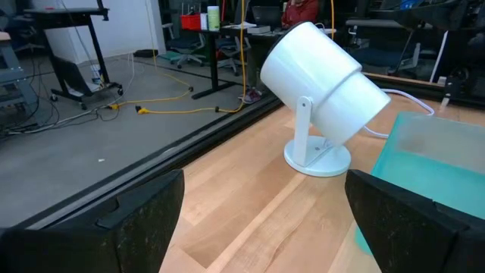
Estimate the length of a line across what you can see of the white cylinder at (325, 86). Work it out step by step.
Physical span ≈ 14.9 cm
Edge pixels: (276, 44), (367, 122)
Span in the image = √((367 - 276)² + (122 - 44)²) = 120 px
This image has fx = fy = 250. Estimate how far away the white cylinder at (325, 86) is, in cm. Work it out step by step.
Depth = focal length · physical span / span in the image = 250 · 14.9 / 120 = 31.0 cm
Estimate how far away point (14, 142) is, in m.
1.773
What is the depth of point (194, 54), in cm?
345.9
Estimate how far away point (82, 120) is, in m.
2.077
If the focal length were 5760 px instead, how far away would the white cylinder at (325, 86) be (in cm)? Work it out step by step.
Depth = focal length · physical span / span in the image = 5760 · 14.9 / 120 = 715.2 cm
